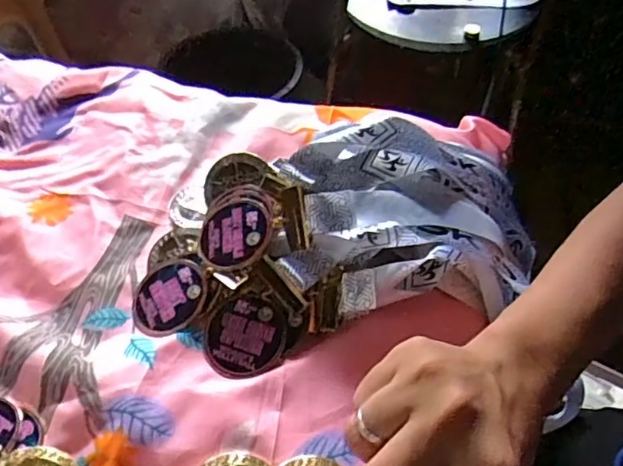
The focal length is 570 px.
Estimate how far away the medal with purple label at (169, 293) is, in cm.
36.5
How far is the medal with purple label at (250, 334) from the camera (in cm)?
34.7
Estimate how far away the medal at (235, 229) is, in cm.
37.1
